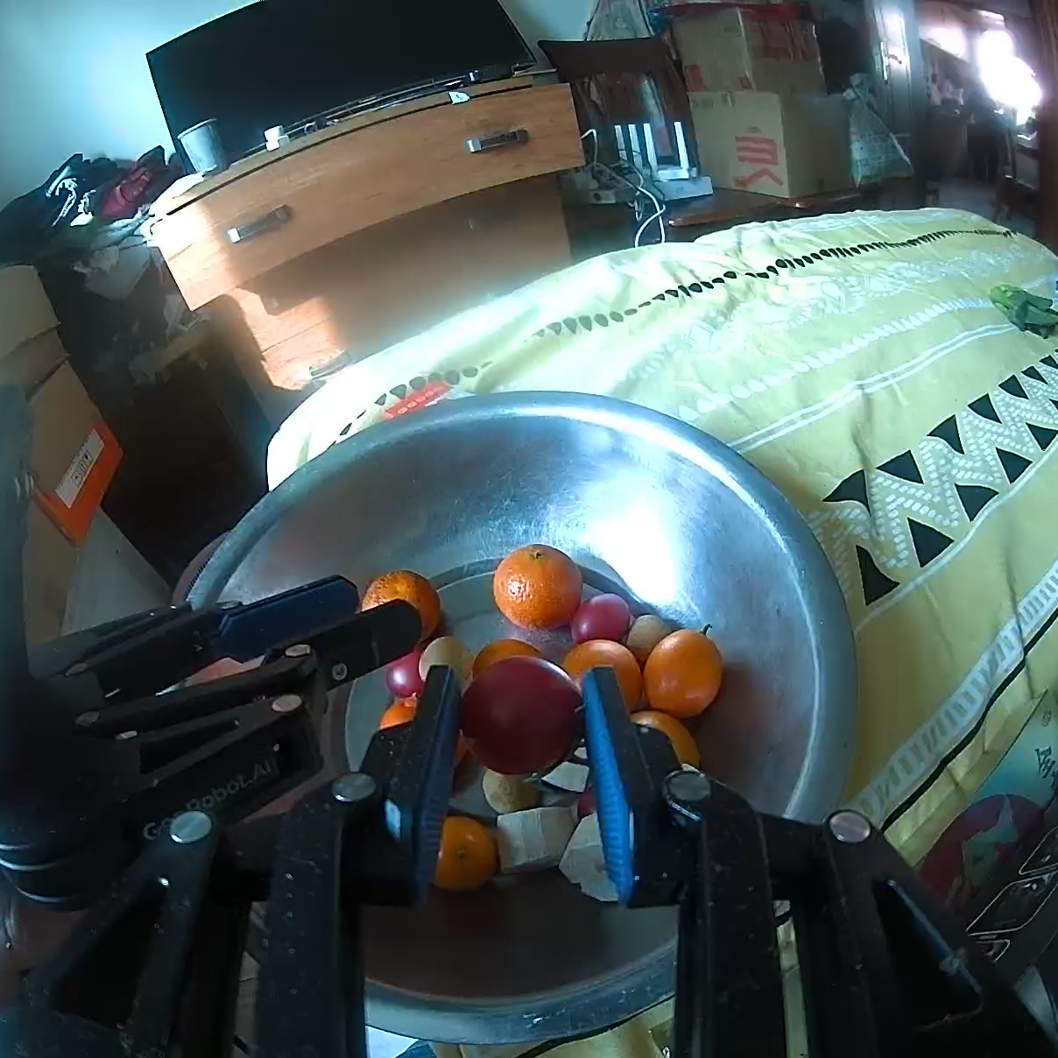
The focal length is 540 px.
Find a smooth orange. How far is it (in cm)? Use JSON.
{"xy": [536, 582], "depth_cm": 25.9}
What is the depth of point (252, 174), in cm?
64.3
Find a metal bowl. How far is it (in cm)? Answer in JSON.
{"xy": [662, 516], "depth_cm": 25.6}
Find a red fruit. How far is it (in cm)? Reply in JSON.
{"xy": [521, 705], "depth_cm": 11.1}
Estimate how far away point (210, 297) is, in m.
0.75
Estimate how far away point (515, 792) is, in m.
0.21
